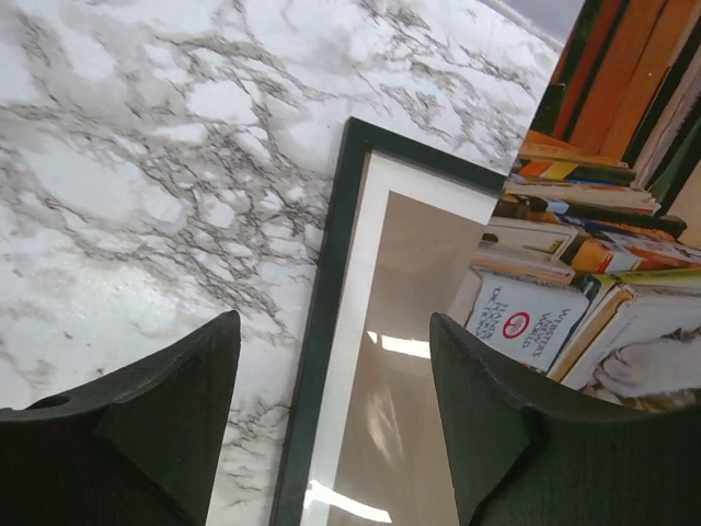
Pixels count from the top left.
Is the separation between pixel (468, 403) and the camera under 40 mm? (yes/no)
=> No.
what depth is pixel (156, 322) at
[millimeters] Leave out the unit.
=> 324
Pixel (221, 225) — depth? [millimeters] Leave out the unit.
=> 351
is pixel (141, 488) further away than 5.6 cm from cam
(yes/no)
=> Yes.
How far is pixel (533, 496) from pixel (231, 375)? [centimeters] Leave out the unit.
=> 9.8
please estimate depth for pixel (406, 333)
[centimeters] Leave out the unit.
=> 40.2
